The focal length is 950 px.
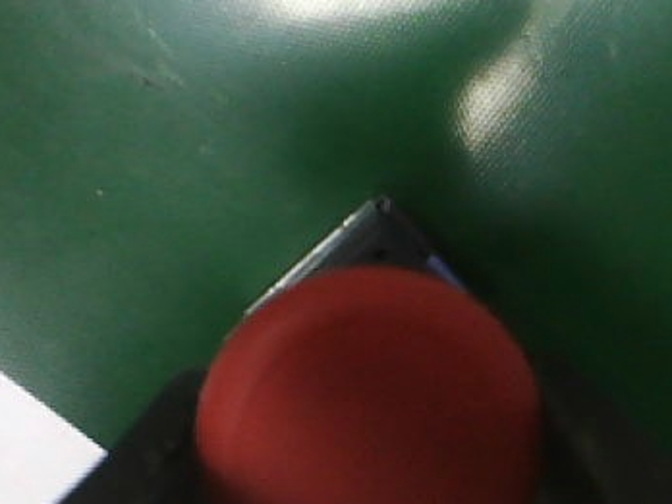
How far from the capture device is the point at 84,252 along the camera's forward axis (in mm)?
178

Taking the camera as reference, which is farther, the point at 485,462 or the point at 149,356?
the point at 149,356

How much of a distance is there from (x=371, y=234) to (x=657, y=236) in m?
0.051

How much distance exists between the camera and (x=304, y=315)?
0.326 ft

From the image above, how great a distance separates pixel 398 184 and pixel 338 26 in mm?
30

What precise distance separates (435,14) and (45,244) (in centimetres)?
8.3

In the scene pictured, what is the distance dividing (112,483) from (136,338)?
9.3 cm

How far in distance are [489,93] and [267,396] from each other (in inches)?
3.46

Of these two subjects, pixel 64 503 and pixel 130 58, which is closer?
pixel 64 503

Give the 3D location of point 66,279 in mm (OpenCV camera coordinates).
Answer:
(-50, 5, 180)

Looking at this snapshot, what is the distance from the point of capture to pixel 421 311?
100mm

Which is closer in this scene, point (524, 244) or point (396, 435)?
point (396, 435)

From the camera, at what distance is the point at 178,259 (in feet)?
0.580

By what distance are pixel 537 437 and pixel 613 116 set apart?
0.272 ft

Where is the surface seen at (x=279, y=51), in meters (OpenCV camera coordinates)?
(-0.010, -0.036, 0.168)

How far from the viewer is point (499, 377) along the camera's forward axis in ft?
0.327

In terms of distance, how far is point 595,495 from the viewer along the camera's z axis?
84 mm

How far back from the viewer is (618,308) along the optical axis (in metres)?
0.172

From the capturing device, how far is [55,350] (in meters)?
0.183

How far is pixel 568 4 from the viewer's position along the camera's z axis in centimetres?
16.2

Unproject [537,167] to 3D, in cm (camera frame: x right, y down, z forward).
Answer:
(3.6, -1.5, 16.8)
